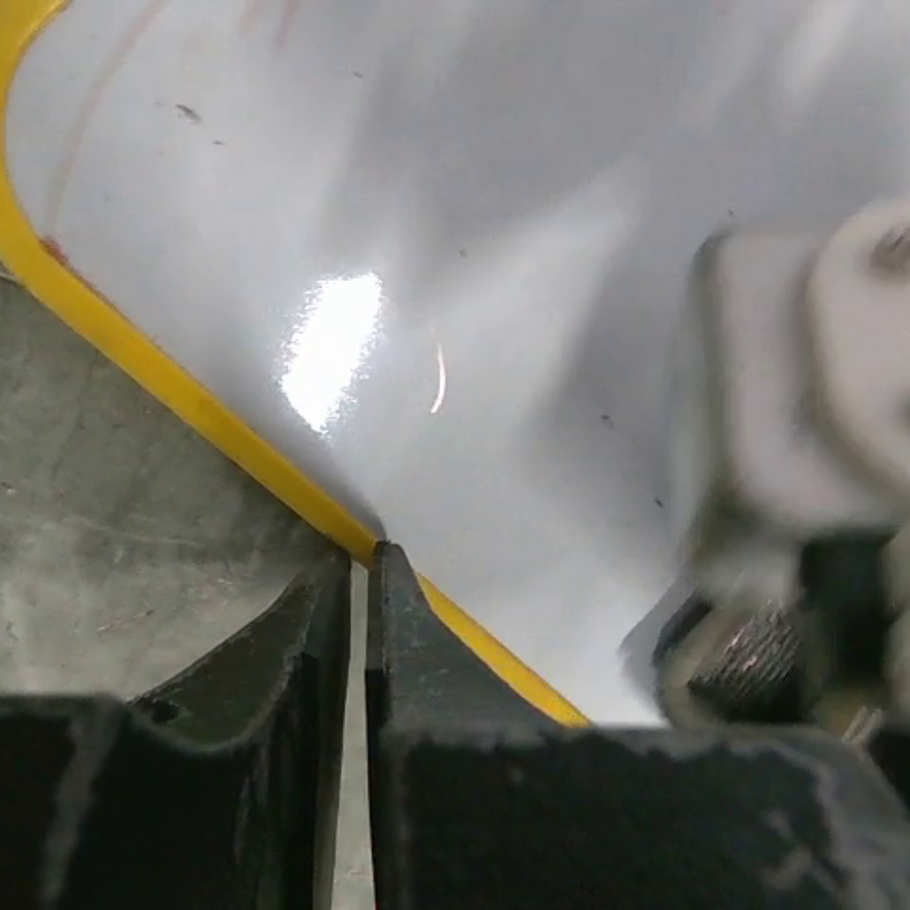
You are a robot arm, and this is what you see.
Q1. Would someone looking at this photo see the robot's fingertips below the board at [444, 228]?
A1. Yes

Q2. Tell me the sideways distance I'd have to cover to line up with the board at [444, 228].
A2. Right: 1.4 cm

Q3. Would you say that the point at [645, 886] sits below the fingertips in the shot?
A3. Yes

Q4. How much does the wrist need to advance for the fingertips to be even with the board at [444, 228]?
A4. 2.9 cm

